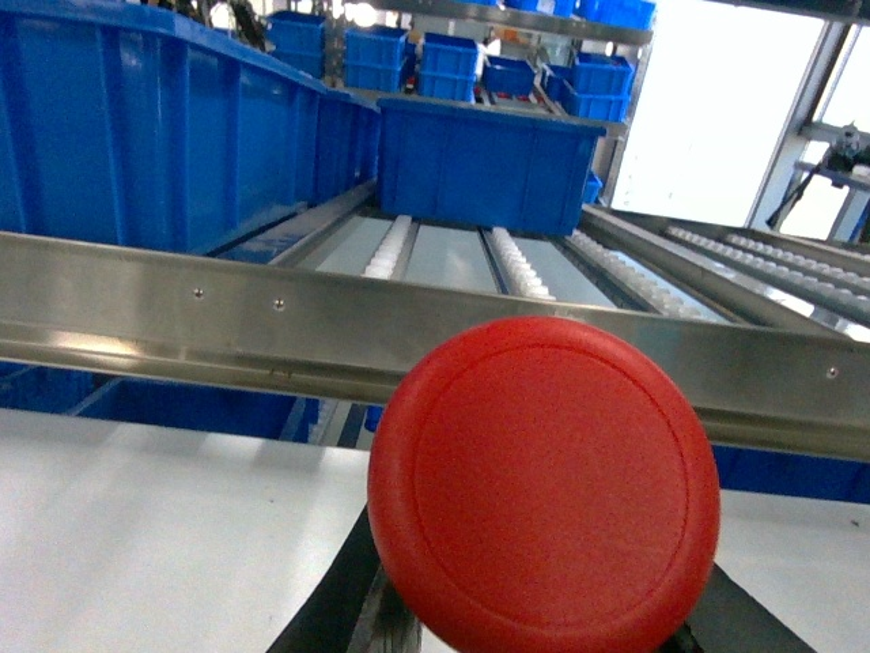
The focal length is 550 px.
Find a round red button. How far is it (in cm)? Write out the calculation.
Position in the image: (545, 483)
Opposite edges: (367, 484), (718, 484)
Size in pixels = 718 - 367 = 351 px
True size: about 4.1 cm
Depth = focal length * true size / size in pixels = 550 * 4.1 / 351 = 6.4 cm
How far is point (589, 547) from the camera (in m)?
0.060
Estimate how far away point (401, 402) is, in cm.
6.5
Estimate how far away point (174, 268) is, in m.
0.373
